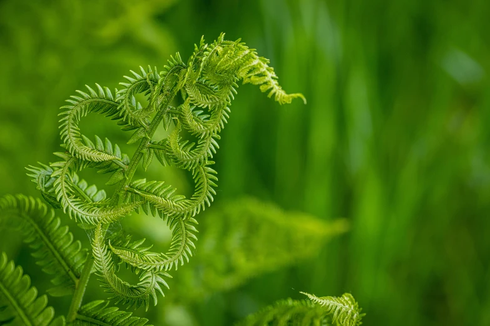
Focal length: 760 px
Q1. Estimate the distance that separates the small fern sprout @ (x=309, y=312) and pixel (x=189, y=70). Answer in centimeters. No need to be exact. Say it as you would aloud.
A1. Fifteen centimetres.

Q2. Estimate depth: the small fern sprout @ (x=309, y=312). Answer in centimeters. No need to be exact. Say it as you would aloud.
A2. Forty-three centimetres.

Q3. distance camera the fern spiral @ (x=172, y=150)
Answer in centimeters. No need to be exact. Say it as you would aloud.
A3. Forty centimetres.

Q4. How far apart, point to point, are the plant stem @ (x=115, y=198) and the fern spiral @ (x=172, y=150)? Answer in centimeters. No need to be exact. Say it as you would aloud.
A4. Four centimetres.

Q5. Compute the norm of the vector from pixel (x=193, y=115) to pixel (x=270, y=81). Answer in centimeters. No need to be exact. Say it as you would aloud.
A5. Four centimetres.

